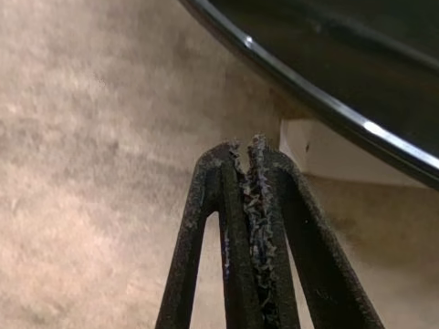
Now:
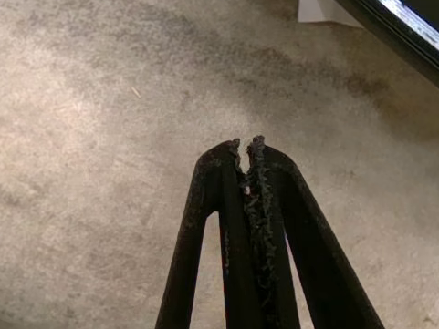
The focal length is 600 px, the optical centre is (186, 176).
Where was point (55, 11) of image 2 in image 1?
[83, 167]
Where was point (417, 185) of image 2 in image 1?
[387, 304]
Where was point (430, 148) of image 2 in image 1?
[395, 272]
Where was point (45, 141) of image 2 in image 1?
[69, 268]
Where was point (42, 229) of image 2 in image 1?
out of view
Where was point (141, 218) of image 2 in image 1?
out of view
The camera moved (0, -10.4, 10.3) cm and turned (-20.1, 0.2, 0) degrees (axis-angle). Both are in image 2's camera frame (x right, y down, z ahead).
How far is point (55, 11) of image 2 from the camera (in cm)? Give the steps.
Same point in image 1: (83, 167)
Lens distortion: small
Without the rotation = (83, 167) rotated by (20.1, -0.2, 0) degrees = (73, -54)
Parallax in y = -54 - 11 = -65 px
Pixels from centre = -54 - 176 = -230 px
Depth = (focal length * move down - pixels from centre * move ahead) / parallax = (600 * (-10.4) - (-230) * 10.3) / (-65) = (-6240 - (-2369)) / (-65) = -3871 / (-65) = 59.6 cm
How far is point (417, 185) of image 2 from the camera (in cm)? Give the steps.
Same point in image 1: (387, 304)
Lens distortion: small
Without the rotation = (387, 304) rotated by (20.1, -0.2, 0) degrees = (382, 91)
Parallax in y = 91 - 185 = -94 px
Pixels from centre = 91 - 176 = -85 px
Depth = (focal length * move down - pixels from centre * move ahead) / parallax = (600 * (-10.4) - (-85) * 10.3) / (-94) = (-6240 - (-875.5)) / (-94) = -5364.5 / (-94) = 57.1 cm
